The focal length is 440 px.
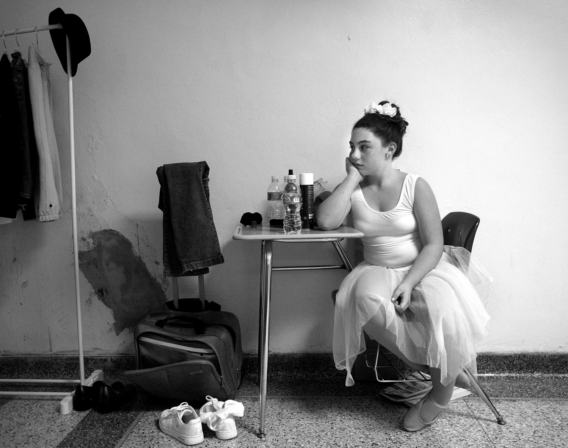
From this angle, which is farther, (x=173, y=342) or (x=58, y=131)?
(x=58, y=131)

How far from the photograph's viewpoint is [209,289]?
226 centimetres

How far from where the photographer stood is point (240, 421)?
1832 mm

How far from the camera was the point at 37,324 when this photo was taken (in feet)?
7.59

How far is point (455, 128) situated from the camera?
2.12 metres

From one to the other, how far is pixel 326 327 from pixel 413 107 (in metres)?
1.16

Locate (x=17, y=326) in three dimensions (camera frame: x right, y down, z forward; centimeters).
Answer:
(-140, 54, 232)

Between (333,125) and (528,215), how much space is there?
1052mm

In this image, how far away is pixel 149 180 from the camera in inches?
86.9

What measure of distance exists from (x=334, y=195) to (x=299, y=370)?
951mm

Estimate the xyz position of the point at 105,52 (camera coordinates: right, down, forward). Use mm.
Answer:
(-862, -832, 2143)

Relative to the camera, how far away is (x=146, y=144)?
218 cm

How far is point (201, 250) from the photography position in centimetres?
190

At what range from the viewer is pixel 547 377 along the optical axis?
7.16ft

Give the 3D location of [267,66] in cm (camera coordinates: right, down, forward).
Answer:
(-8, -75, 212)

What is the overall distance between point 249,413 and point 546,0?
2.29 metres

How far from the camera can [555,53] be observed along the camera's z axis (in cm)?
207

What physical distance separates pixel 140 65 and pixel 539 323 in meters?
2.34

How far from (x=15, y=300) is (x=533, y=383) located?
8.67 feet

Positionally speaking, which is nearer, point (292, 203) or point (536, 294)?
point (292, 203)

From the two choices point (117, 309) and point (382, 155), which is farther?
point (117, 309)
